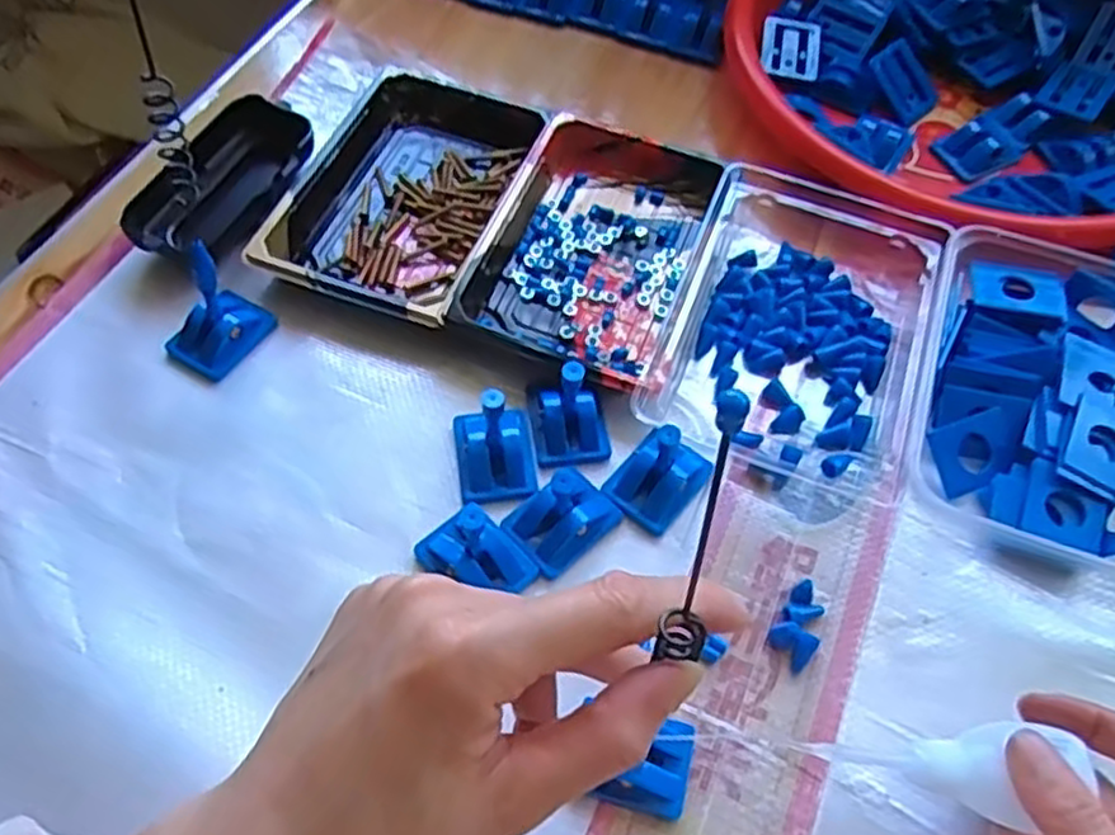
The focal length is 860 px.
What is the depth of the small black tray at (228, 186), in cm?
45.7
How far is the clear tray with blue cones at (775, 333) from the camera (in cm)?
42.2
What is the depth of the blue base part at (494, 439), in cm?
37.5
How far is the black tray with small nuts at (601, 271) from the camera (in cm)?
44.4
